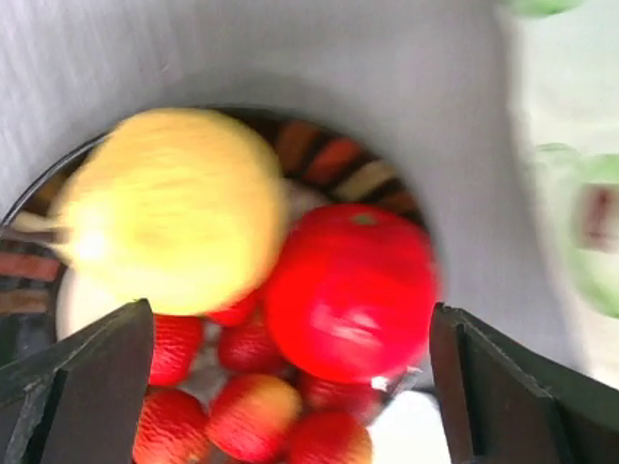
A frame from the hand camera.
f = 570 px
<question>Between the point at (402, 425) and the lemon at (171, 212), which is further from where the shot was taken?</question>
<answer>The point at (402, 425)</answer>
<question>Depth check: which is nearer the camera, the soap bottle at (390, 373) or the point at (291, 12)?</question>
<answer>I can't find the soap bottle in this picture.</answer>
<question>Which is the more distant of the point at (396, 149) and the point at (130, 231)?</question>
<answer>The point at (396, 149)</answer>
